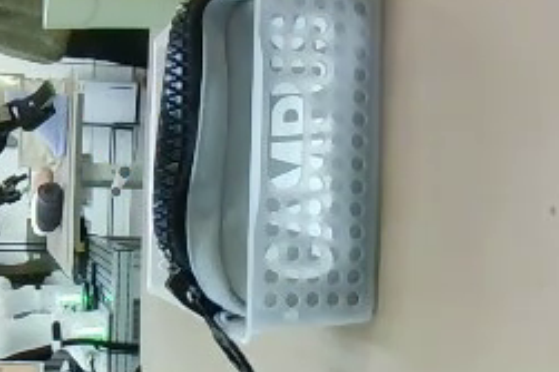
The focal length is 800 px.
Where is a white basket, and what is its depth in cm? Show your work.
Pixel: (303, 221)
Opposite edges: (228, 136), (377, 136)
Size in the image = 377 - 228 = 149 px
Physical size: about 8.2 cm
Distance from the camera = focal length * physical size / size in the image = 800 * 8.2 / 149 = 44.0 cm
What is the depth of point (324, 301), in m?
0.426
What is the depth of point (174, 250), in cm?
43.9
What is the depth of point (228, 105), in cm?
43.9
